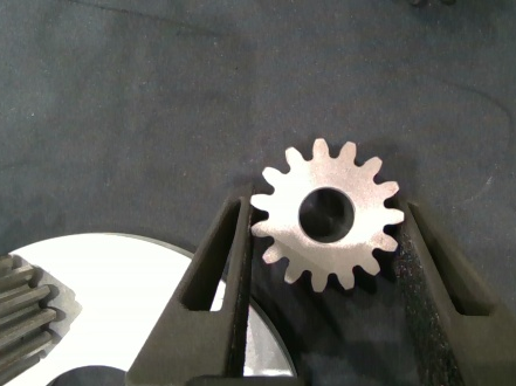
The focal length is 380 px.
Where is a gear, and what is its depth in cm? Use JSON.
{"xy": [329, 214], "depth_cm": 12.7}
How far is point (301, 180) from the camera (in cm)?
11.1
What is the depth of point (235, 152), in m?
0.128
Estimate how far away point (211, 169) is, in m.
0.128
